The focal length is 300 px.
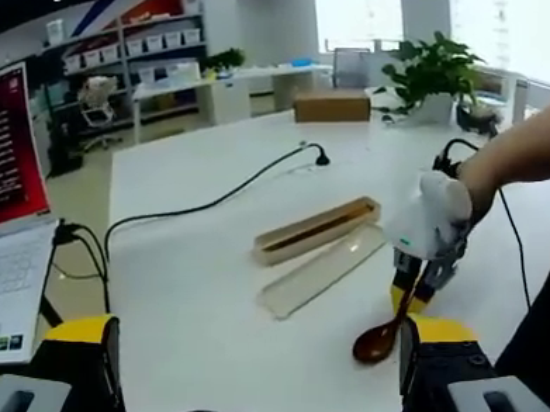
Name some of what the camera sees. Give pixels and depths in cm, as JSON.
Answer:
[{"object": "potted plant", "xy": [432, 69], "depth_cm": 93.5}, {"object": "white bench", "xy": [197, 308], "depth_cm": 38.2}]

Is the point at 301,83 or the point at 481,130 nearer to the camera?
the point at 481,130

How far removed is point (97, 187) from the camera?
2698mm

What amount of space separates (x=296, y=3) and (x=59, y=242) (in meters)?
5.231

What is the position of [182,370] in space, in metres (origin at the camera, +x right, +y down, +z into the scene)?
(-0.106, 0.193, 0.296)

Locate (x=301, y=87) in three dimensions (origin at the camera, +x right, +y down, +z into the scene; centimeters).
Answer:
(32.2, -140.3, 334.6)

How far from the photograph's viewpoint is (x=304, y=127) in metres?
1.080

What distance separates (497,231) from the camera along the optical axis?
17.53 inches

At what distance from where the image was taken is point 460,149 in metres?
0.795

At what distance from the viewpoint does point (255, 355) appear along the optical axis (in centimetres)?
31.5

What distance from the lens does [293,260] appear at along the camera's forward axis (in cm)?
45.5

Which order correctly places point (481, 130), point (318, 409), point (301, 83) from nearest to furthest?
point (318, 409) < point (481, 130) < point (301, 83)

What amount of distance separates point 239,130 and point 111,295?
836mm

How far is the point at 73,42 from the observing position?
3.833m

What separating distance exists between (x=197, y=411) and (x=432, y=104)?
1185 mm

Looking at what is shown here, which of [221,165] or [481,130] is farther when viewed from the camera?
[481,130]

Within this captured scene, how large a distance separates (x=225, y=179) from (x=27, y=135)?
1.592 feet

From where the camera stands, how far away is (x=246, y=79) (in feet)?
9.635
